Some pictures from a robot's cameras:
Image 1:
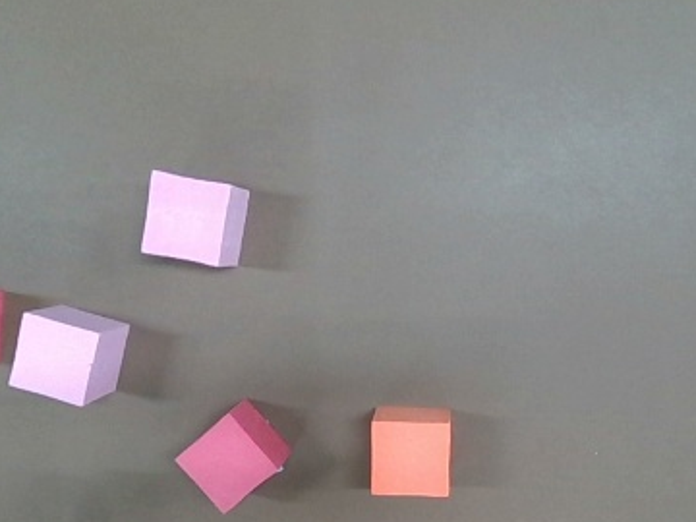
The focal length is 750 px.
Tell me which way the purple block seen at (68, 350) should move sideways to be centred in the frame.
right
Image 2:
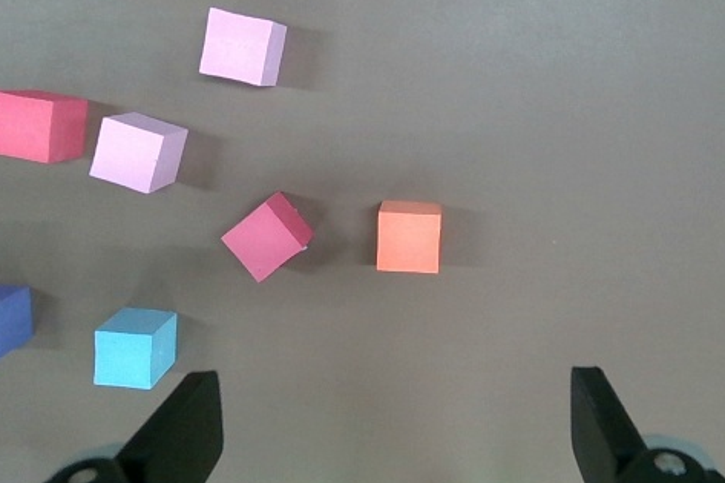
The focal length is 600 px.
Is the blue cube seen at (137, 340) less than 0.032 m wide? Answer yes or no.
no
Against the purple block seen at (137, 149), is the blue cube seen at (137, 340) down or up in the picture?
down
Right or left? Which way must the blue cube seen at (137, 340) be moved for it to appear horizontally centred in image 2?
right
